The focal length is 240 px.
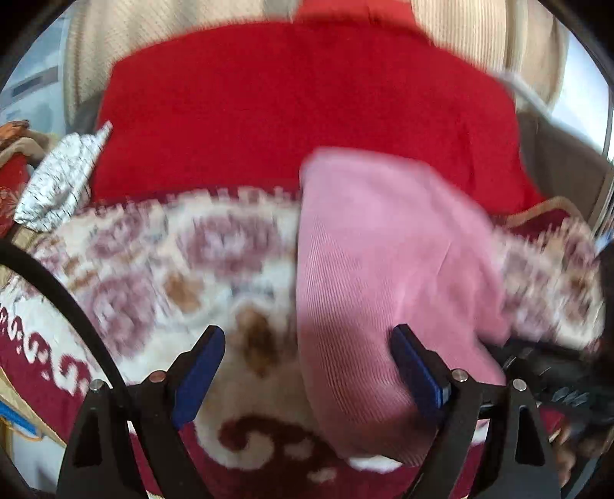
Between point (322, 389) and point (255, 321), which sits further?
point (255, 321)

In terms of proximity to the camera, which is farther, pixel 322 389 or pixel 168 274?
pixel 168 274

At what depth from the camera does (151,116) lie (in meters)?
0.407

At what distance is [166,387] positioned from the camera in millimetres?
65

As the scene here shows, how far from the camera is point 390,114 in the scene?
42.0cm

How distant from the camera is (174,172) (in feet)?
1.406

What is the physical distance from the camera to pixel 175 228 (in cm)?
29.1

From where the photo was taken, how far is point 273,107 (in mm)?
420

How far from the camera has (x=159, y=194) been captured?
1.385 ft

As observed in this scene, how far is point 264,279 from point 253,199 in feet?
0.572

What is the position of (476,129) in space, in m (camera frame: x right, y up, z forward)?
(0.444, 0.349, 0.416)

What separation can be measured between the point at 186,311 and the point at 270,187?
315 mm

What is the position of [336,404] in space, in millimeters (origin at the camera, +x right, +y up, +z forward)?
(14, -65, 94)

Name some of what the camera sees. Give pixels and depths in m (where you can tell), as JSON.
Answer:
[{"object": "floral blanket", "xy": [172, 268], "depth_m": 0.240}, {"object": "pink corduroy garment", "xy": [376, 268]}, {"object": "silver patterned cloth", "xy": [61, 184]}, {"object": "red cushion", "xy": [307, 103], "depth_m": 0.420}]

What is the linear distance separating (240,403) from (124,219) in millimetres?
393

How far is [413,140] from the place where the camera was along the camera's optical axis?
42.6 centimetres

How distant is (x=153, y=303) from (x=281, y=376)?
5.82 inches
